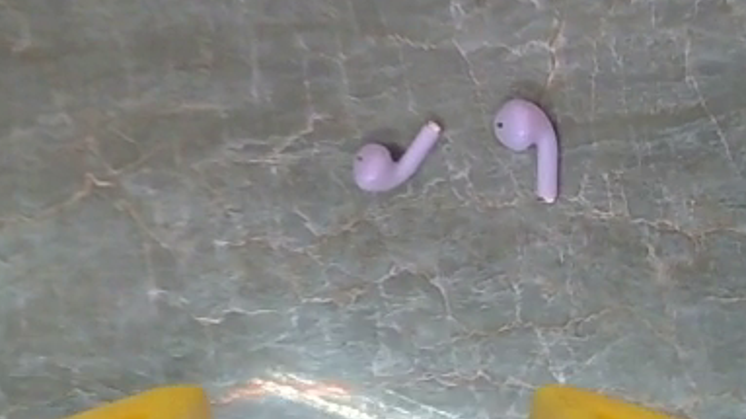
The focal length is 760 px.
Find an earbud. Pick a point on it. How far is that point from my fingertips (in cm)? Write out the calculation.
Where the fingertips would meet: at (369, 418), depth ≈ 9.3 cm
Earbud: at (521, 127), depth ≈ 23.0 cm
Ahead = object depth - fingertip depth = 23.0 - 9.3 = 13.7 cm
Right of the fingertips ≈ 4.6 cm
Down from the fingertips ≈ -3.6 cm
Distance = √(ahead² + right² + down²) = √(13.7² + 4.6² + (-3.6)²) = 14.9 cm
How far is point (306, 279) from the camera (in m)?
0.275
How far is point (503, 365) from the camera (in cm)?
24.7
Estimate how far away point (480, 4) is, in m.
0.244
